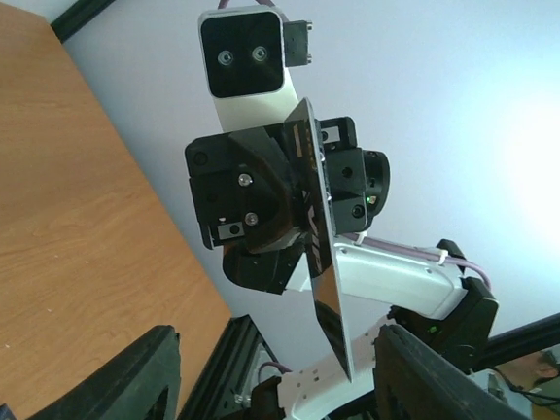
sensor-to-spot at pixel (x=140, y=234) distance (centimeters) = 66
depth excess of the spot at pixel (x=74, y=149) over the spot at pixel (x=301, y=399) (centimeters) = 13
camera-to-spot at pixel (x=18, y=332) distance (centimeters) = 39
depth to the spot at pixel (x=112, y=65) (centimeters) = 78
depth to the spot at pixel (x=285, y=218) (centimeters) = 15
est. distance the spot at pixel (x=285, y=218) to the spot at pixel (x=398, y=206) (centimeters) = 66
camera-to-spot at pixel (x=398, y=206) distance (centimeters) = 77
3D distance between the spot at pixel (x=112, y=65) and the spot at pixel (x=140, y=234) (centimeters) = 38
